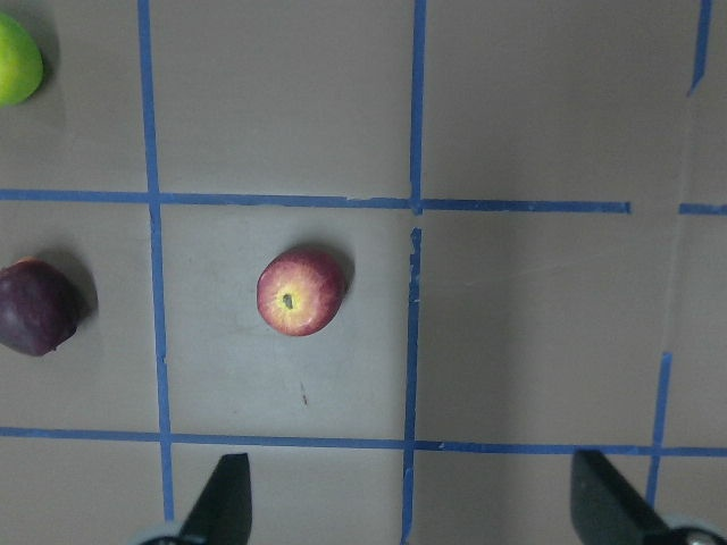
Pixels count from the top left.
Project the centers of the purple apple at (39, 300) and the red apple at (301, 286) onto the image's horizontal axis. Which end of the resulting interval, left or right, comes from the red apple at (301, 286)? Right.
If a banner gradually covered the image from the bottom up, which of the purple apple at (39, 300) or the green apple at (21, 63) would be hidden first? The purple apple.
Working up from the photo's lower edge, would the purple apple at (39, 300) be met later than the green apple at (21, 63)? No.
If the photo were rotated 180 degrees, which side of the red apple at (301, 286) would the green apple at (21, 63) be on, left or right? Right.
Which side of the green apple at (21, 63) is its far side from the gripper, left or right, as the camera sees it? Left.
